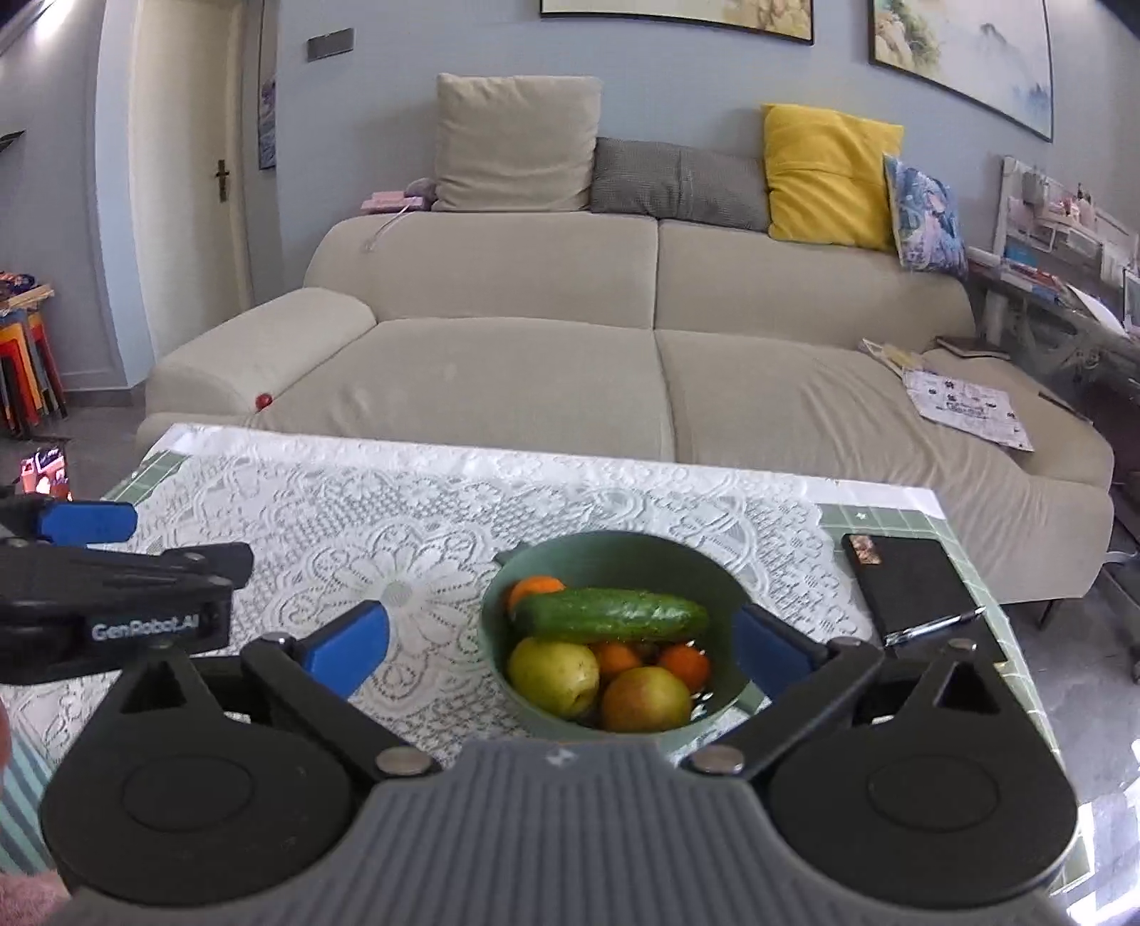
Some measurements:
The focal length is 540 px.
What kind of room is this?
A living room
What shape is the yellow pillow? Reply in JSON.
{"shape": "square"}
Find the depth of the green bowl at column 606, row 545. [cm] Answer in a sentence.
Its depth is about 43.8 cm.
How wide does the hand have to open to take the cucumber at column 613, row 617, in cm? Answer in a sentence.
My estimate is 3.8 cm.
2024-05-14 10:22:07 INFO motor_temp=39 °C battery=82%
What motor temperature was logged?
The logged motor temperature was 39 °C.
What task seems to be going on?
Grippers are being used to handle the bowl of produce or the items in it.
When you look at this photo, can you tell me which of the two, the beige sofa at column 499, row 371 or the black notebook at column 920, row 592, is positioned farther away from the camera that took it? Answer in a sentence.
The beige sofa is deeper.
